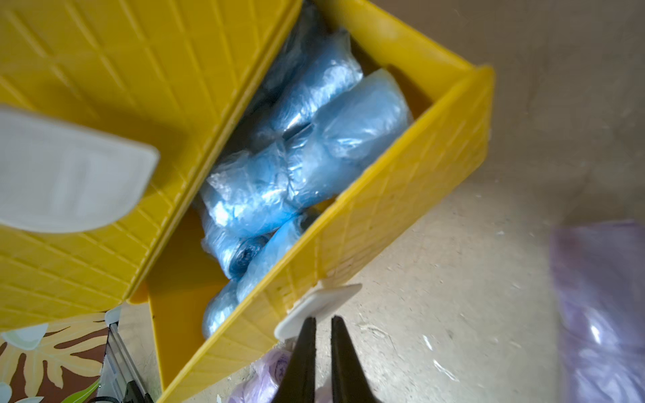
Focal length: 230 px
distance from the spot at pixel (302, 260) to the spot at pixel (503, 328) (centimeters) ... 15.5
farther from camera (the spot at pixel (302, 260) vs the spot at pixel (361, 256)) ... spot at pixel (361, 256)
the spot at pixel (560, 318) camera range (centimeters) ... 13.4
camera range to the spot at pixel (228, 214) (centimeters) ... 11.2
measured depth of the spot at pixel (503, 328) (centimeters) ... 14.9
